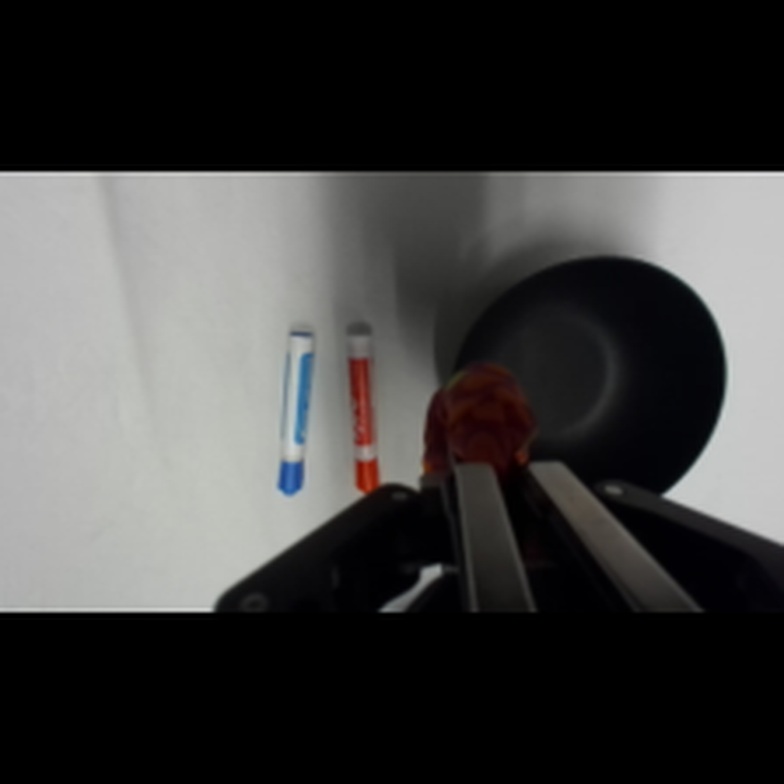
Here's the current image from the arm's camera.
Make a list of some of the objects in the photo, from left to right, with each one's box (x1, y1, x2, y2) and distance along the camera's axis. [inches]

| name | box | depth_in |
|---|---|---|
| blue and white marker | [280, 332, 315, 497] | 11.4 |
| red marker | [350, 332, 382, 494] | 11.9 |
| black bowl | [455, 259, 728, 494] | 12.2 |

